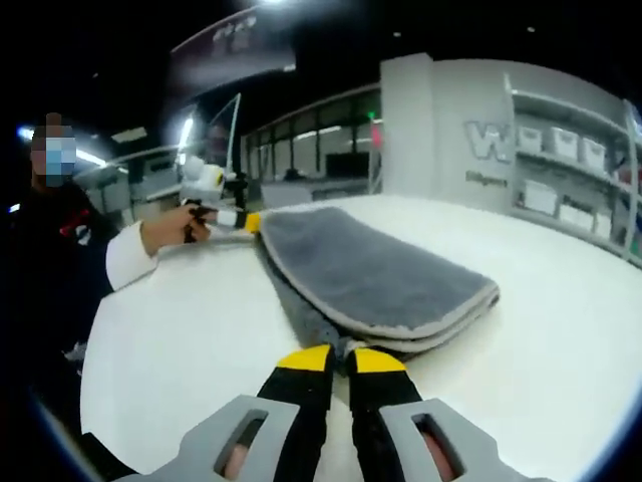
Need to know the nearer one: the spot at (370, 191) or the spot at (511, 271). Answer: the spot at (511, 271)
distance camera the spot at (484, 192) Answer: 198.0 cm
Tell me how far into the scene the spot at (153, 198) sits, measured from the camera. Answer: 38.4 cm
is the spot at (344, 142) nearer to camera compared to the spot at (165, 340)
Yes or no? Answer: no
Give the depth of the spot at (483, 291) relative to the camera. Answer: 14.6 cm
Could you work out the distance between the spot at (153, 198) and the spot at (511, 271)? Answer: 76.4 cm
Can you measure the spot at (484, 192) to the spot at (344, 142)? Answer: 276.6 cm
